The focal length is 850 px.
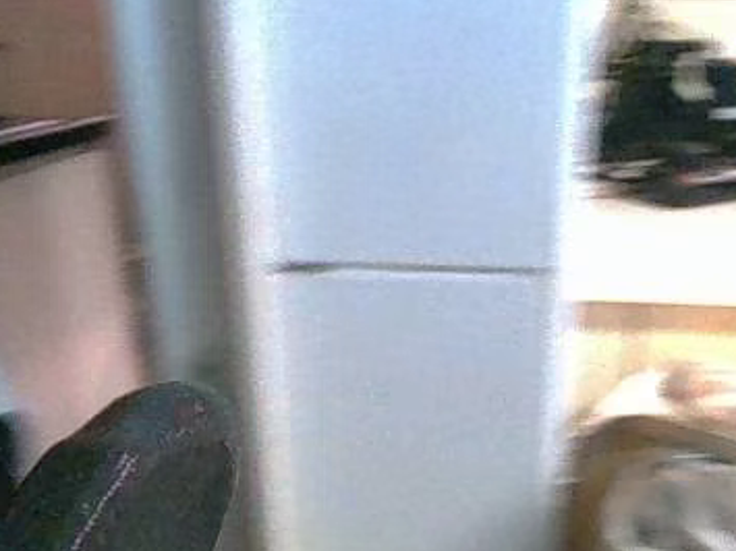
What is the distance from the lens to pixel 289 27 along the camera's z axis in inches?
12.77

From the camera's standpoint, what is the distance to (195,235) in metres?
0.350

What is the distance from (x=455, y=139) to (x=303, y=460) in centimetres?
15.8

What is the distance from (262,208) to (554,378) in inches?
5.60

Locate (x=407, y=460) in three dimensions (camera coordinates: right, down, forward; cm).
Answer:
(1.8, 8.5, 38.0)

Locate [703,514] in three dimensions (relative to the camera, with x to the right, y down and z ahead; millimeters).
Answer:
(131, 94, 316)

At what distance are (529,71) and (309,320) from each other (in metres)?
0.134

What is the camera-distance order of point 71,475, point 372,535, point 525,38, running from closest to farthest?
point 71,475, point 525,38, point 372,535

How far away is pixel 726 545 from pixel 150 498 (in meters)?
0.283

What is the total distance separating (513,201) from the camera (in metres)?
0.338

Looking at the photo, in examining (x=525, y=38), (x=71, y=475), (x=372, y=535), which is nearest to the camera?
(x=71, y=475)

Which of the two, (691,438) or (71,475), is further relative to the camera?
(691,438)

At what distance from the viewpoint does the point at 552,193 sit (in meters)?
0.335

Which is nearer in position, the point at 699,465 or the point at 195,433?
the point at 195,433

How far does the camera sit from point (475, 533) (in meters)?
0.389

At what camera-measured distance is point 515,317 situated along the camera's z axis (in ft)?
1.159

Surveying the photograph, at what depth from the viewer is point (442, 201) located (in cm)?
34.1

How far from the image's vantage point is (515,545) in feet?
1.274

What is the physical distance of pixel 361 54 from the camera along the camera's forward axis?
326 millimetres

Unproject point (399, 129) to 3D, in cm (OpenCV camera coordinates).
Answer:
(1.2, -5.6, 33.4)

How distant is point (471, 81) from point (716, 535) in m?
0.196

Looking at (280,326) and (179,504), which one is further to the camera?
(280,326)

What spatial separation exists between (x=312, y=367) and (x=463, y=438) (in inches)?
2.94
